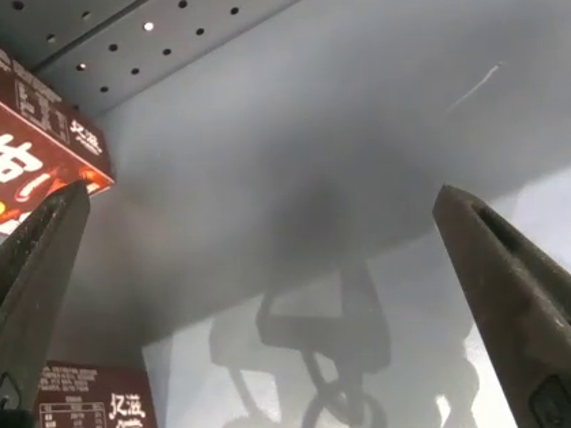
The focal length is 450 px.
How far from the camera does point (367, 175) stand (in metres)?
0.238

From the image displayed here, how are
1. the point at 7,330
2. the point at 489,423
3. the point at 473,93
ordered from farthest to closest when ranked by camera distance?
the point at 473,93 → the point at 489,423 → the point at 7,330

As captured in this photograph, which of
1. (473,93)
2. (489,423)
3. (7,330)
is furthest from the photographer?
(473,93)

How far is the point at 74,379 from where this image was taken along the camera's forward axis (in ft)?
0.559

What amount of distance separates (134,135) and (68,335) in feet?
0.428

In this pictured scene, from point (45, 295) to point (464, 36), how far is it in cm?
24.2

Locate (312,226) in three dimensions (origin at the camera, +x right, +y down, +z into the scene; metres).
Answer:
(0.014, 0.006, 0.236)

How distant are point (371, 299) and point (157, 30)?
7.64 inches

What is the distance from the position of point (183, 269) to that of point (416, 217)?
0.123 m

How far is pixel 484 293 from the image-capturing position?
0.108 m

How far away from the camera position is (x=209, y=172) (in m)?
0.261

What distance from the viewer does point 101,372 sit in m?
0.189

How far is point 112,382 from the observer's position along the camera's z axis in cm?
19.4

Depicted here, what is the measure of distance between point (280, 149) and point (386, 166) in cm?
5.8

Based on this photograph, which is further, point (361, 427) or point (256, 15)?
point (256, 15)

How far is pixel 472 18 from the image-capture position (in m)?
0.254

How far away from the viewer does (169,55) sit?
28.1cm

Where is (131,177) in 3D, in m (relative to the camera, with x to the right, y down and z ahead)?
(-0.096, -0.023, 0.273)

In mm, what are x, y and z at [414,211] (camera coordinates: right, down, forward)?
(61, -1, 226)

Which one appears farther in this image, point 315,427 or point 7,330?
point 315,427

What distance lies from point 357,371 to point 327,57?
0.172 m

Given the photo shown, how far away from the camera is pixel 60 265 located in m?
0.101
